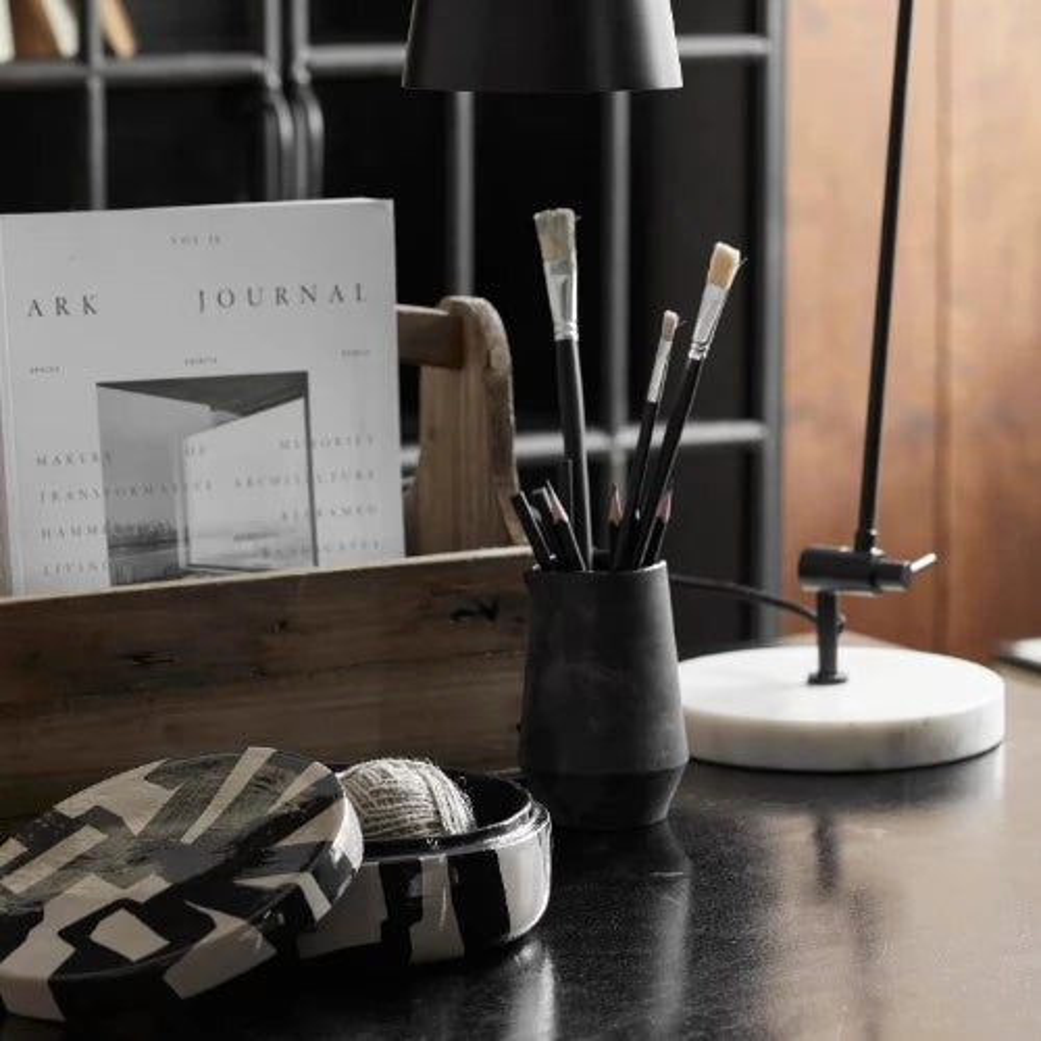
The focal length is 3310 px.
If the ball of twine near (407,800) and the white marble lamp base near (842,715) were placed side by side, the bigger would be the white marble lamp base.
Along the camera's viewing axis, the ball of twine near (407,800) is 5 ft out.
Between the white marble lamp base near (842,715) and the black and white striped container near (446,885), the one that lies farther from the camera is the white marble lamp base.
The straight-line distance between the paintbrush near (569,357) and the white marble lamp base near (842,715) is 1 ft.
